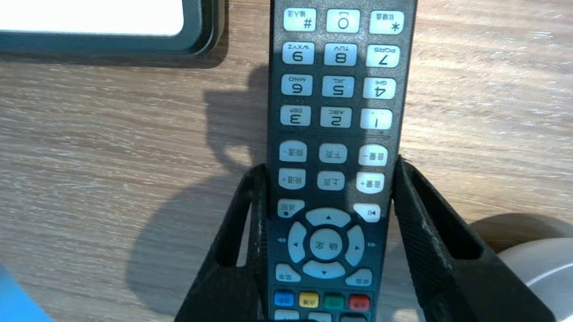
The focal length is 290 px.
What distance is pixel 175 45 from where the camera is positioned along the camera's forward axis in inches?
4.54

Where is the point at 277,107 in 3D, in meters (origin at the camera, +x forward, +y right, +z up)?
(0.100, -0.004, 0.019)

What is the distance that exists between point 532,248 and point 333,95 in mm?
97

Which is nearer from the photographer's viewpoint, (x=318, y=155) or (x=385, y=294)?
(x=318, y=155)

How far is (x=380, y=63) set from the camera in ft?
0.303

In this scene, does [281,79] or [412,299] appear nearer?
[281,79]

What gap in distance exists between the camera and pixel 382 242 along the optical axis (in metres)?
0.108

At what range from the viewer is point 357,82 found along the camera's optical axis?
9.5 cm

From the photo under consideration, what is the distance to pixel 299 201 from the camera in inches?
4.22

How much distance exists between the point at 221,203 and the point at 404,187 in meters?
0.083

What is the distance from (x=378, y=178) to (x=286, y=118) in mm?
39

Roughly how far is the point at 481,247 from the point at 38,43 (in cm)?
17.9

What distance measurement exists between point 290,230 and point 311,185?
20mm

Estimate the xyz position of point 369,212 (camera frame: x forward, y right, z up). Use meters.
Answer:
(0.106, 0.030, -0.019)

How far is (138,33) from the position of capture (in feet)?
0.378

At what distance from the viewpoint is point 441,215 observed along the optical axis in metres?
0.087

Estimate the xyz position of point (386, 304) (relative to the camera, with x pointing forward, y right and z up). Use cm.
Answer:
(14.7, 5.1, -7.4)

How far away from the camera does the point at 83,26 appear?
0.382 ft

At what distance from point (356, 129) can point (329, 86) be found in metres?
0.017

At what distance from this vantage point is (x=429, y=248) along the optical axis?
0.253 ft
